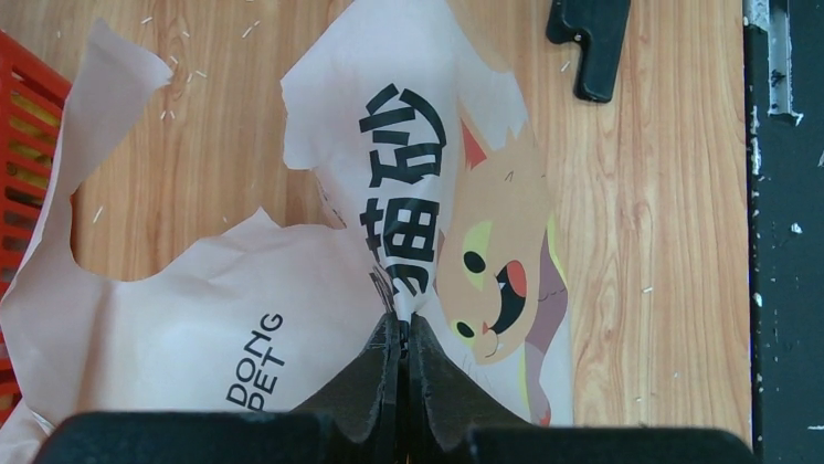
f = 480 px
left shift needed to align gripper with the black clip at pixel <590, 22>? No.
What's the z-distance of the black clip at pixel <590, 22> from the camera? 27.6 centimeters.
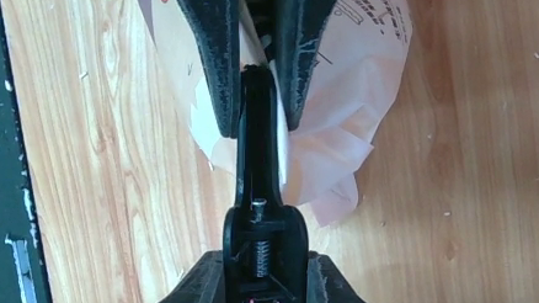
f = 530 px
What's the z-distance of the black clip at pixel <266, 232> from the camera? 13.9 centimeters.
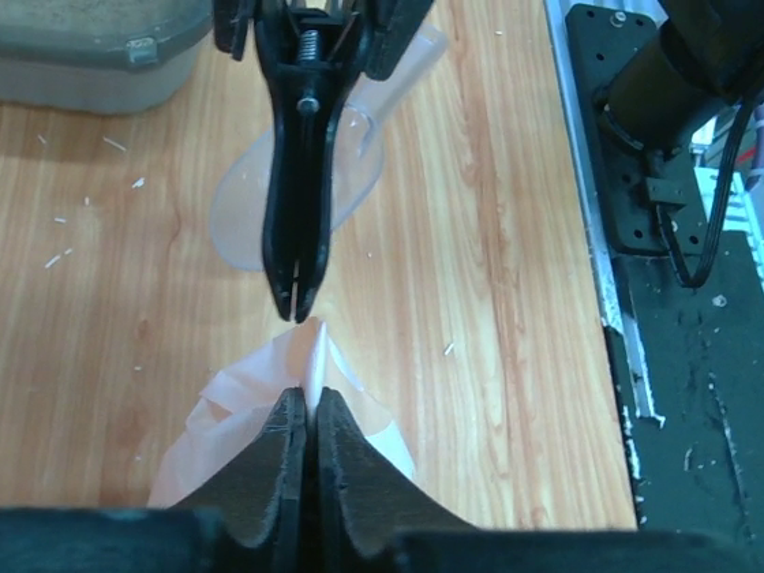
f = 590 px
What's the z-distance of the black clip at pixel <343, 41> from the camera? 11.3 centimeters.
